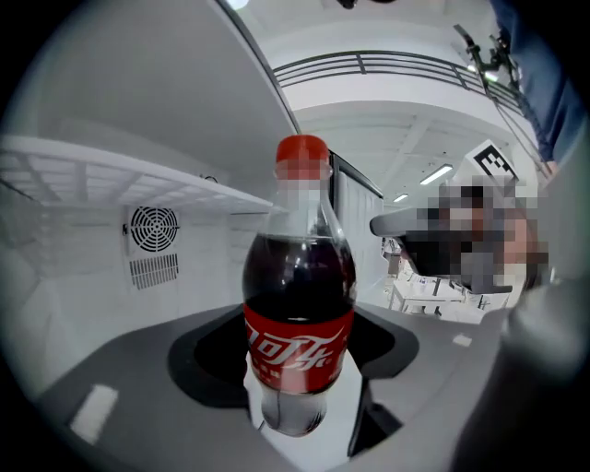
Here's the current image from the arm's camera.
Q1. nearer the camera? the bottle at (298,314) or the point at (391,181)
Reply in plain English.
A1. The bottle at (298,314) is nearer the lens.

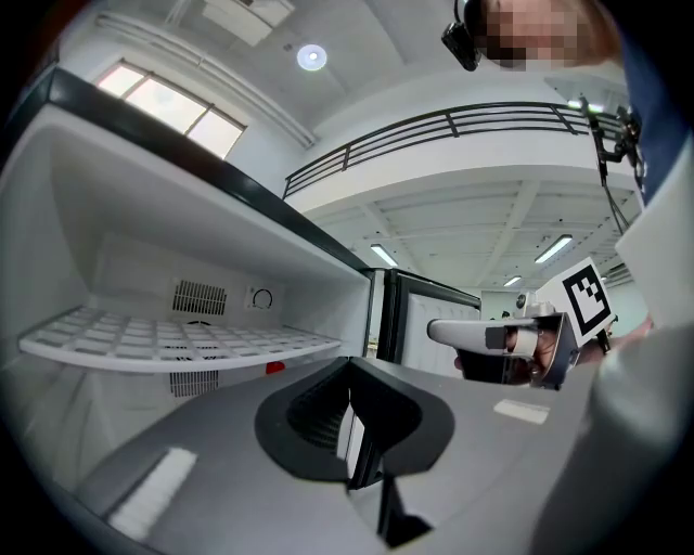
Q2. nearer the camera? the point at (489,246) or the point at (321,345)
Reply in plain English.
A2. The point at (321,345) is nearer the lens.

